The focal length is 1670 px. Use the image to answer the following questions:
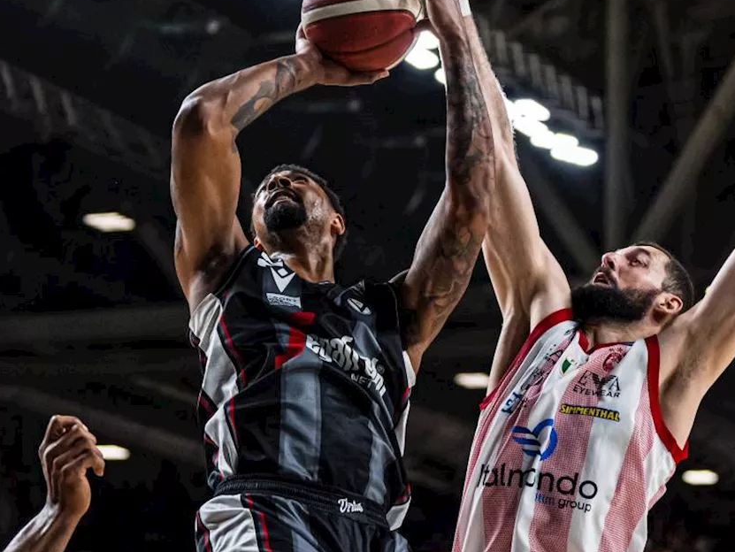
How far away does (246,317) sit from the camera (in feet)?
13.8

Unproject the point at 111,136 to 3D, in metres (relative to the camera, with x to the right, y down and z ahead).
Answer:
(-1.95, -1.06, 12.72)

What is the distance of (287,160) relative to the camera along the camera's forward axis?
13.8 meters

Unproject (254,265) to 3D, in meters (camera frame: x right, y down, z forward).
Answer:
(-0.29, -0.03, 4.29)

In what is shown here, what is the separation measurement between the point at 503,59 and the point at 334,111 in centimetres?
202

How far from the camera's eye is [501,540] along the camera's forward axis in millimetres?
4389

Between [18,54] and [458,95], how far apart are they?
742 centimetres

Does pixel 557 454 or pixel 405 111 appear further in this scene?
pixel 405 111

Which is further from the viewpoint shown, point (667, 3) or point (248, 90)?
point (667, 3)

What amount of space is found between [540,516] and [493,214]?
98cm

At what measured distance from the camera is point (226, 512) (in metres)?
3.98

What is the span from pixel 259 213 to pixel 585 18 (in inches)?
350

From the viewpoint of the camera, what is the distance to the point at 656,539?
1713 centimetres

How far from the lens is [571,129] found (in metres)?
13.0

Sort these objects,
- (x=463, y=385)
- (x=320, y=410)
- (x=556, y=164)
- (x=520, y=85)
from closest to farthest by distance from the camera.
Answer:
(x=320, y=410)
(x=520, y=85)
(x=556, y=164)
(x=463, y=385)

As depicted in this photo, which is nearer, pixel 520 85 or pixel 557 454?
pixel 557 454

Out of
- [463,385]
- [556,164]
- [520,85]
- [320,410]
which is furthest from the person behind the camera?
[463,385]

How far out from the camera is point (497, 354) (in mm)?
4926

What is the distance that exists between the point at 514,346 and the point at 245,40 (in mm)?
8116

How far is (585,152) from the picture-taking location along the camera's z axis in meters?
13.1

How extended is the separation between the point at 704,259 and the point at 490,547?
1181cm

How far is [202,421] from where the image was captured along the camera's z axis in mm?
4284

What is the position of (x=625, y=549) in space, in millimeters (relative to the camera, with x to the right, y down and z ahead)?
(682, 722, 4410)
